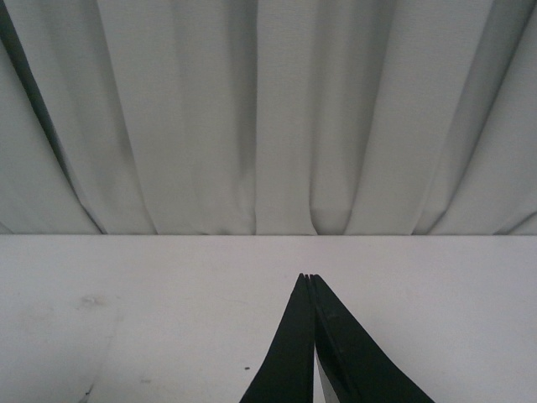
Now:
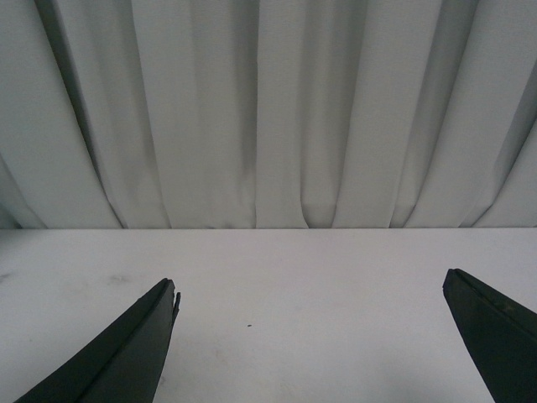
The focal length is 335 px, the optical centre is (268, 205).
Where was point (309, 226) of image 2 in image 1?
[318, 232]
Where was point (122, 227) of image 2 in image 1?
[100, 232]
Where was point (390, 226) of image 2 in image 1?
[413, 232]
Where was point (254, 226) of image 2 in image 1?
[254, 232]
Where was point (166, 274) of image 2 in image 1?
[148, 295]
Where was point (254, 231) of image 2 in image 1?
[254, 238]
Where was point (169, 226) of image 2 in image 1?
[155, 231]
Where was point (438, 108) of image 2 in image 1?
[487, 94]
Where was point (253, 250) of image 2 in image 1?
[253, 263]
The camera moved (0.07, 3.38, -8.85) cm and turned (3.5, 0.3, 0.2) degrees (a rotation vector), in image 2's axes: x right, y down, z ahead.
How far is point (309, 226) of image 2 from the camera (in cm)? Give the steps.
In image 1: (318, 232)
Lens distortion: small
With the camera's turn undone = (318, 232) rotated by (-3.5, -0.3, -0.2) degrees = (317, 253)
Parallax in y = 253 − 226 = 27 px
Pixels from centre = 253 − 205 = 48 px
Depth = (focal length × move down − pixels from centre × move ahead) / parallax = (335 × 3.38 − 48 × (-8.85)) / 27 = (1132.3 − (-424.8)) / 27 = 1557.1 / 27 = 57.7 cm
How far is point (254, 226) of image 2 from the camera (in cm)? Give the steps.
In image 1: (254, 232)
Lens distortion: small
With the camera's turn undone = (254, 232) rotated by (-3.5, -0.3, -0.2) degrees = (252, 253)
Parallax in y = 253 − 226 = 27 px
Pixels from centre = 253 − 205 = 48 px
Depth = (focal length × move down − pixels from centre × move ahead) / parallax = (335 × 3.38 − 48 × (-8.85)) / 27 = (1132.3 − (-424.8)) / 27 = 1557.1 / 27 = 57.7 cm
